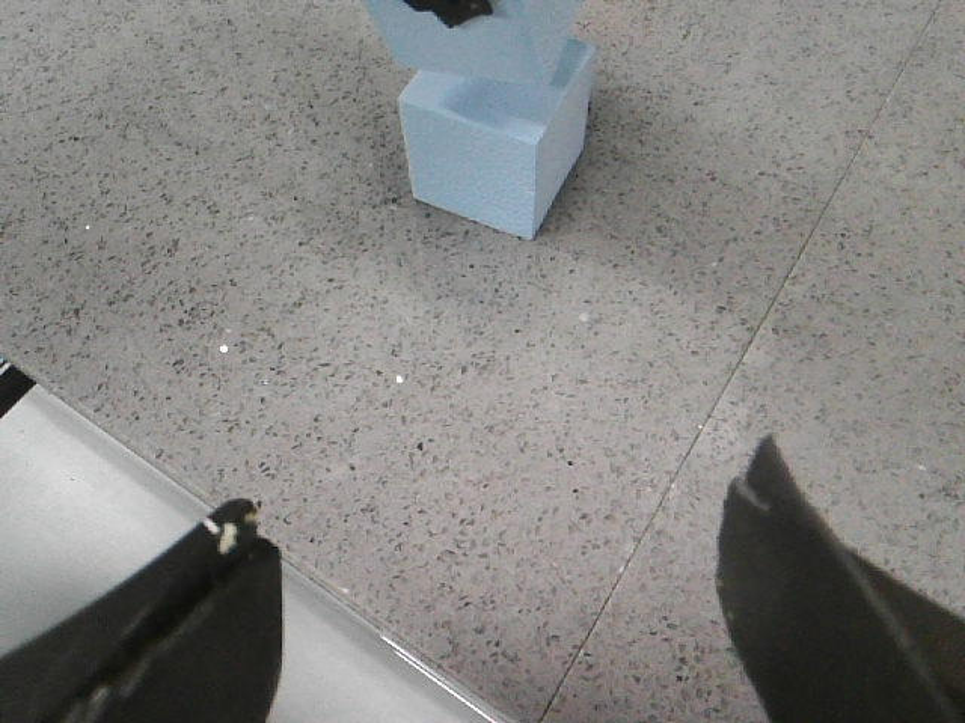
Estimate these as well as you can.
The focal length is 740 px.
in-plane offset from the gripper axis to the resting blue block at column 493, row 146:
0.2 cm to the right; 4.2 cm up
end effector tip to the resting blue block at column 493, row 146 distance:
20.1 cm
